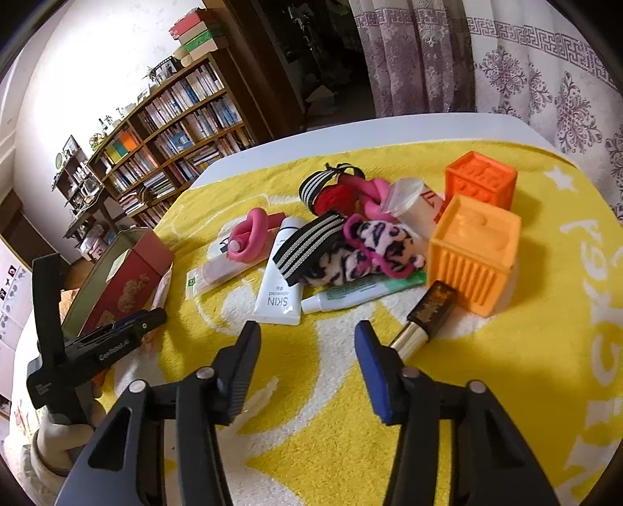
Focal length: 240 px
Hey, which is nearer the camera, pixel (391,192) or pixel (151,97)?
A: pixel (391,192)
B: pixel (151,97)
A: pixel (391,192)
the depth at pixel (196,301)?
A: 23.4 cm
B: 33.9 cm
A: 23.4 cm
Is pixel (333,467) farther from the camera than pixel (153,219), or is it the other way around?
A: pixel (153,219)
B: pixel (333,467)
A: pixel (153,219)
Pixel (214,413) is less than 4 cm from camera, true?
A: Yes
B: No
B: No
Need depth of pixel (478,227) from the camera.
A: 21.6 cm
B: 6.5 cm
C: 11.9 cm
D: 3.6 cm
C: 11.9 cm
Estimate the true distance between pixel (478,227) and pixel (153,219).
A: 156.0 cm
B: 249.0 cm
B: 249.0 cm
